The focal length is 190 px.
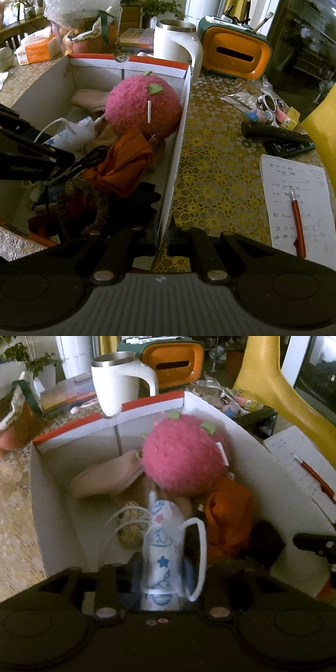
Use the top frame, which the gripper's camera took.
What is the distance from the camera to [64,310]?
0.112ft

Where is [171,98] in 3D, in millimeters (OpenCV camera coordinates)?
(5, -84, 223)

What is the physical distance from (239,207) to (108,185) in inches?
7.30

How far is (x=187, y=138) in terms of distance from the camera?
12.90 inches

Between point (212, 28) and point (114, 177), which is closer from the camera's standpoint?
point (114, 177)

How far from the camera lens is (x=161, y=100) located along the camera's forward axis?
21.4 centimetres

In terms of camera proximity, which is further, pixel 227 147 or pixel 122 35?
pixel 122 35

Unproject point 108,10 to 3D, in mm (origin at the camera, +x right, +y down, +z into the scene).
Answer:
(-149, -410, 358)

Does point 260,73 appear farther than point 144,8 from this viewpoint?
No

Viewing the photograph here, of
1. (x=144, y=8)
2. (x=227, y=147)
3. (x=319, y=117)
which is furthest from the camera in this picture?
(x=144, y=8)

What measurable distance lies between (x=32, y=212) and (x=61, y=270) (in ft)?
0.704

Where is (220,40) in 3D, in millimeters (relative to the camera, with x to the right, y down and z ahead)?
(130, -310, 384)

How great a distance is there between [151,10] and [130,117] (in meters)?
1.613

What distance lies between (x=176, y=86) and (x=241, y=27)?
28.3 cm

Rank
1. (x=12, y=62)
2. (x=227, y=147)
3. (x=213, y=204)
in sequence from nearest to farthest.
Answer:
(x=213, y=204) → (x=227, y=147) → (x=12, y=62)

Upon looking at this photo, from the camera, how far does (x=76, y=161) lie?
21.2 cm

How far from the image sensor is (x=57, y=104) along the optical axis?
276mm

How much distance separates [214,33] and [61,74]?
1.142 ft

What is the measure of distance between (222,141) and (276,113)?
0.613 feet

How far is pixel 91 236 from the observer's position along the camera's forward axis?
0.255 feet

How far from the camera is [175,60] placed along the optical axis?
396mm

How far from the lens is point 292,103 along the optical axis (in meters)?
1.612

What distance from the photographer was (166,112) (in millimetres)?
218
